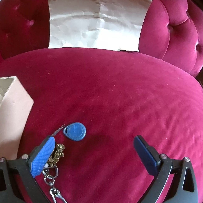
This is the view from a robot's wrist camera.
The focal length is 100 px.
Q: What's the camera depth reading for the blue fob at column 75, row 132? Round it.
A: Approximately 0.13 m.
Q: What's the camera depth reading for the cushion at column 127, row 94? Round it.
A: Approximately 0.17 m.
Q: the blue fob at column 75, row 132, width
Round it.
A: I'd estimate 0.03 m.
